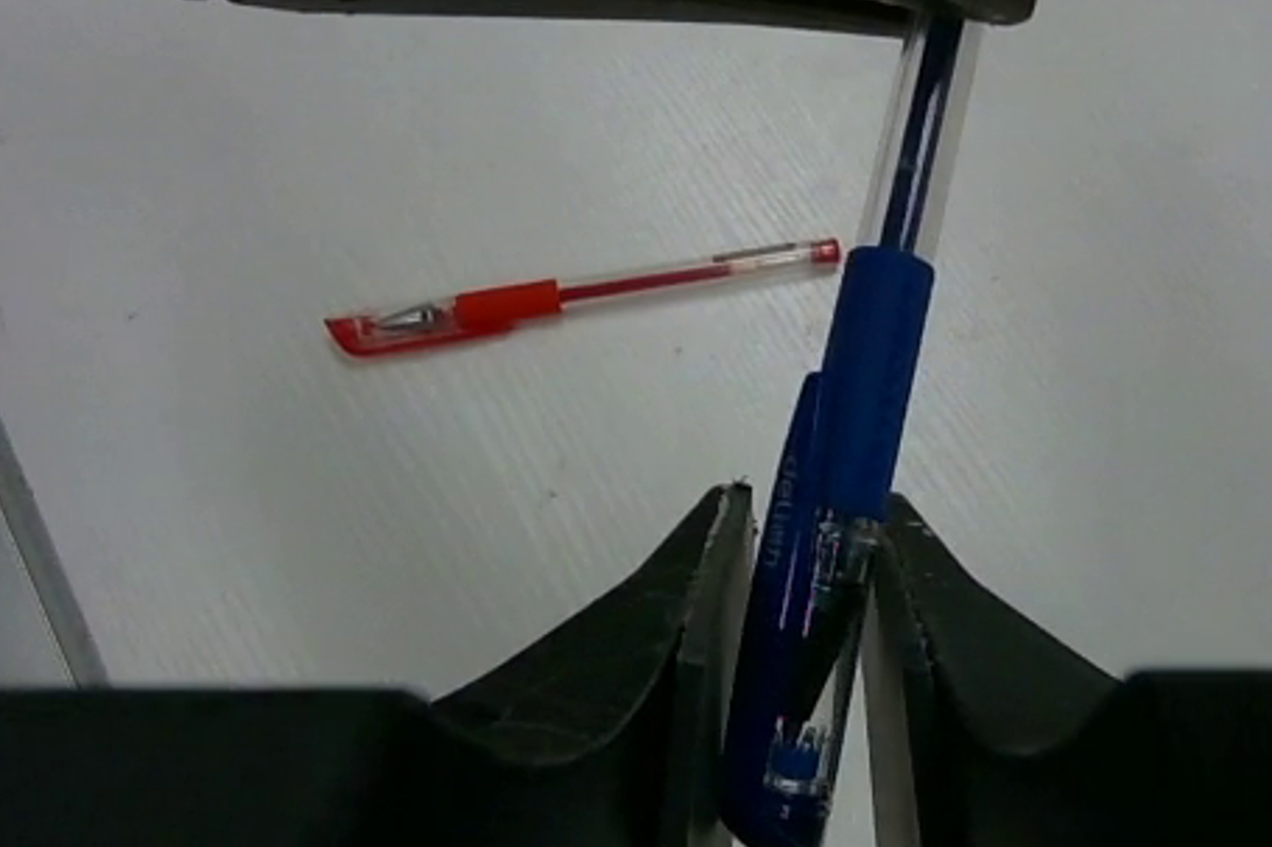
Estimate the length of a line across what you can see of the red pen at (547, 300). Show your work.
Physical size ≈ 14.7 cm
Edges: (335, 343), (837, 243)
Size in the image = √((837 − 335)² + (343 − 243)²) = 512 px
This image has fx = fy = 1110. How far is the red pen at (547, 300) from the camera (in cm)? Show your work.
Distance from the camera = focal length × physical size / size in the image = 1110 × 14.7 / 512 = 31.9 cm
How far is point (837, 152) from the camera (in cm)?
34.6
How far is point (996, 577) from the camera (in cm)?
30.7
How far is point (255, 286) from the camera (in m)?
0.32
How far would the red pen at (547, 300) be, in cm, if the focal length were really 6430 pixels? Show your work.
Distance from the camera = focal length × physical size / size in the image = 6430 × 14.7 / 512 = 184.6 cm
